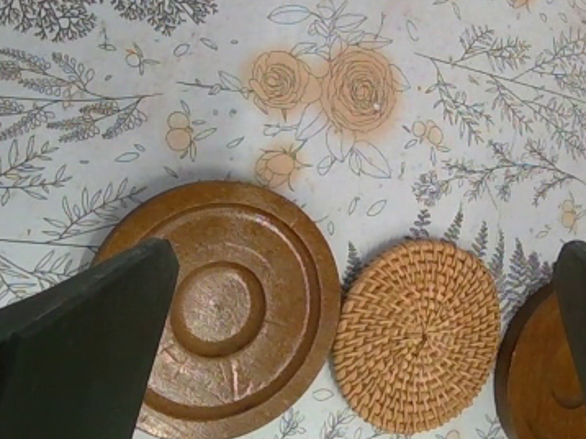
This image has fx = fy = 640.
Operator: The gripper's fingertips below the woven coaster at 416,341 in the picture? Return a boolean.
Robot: False.
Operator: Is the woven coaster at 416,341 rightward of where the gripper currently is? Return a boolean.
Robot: True
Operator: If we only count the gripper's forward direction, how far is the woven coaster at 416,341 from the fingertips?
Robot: 5.7 cm.
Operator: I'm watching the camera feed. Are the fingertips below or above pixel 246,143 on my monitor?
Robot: Below.
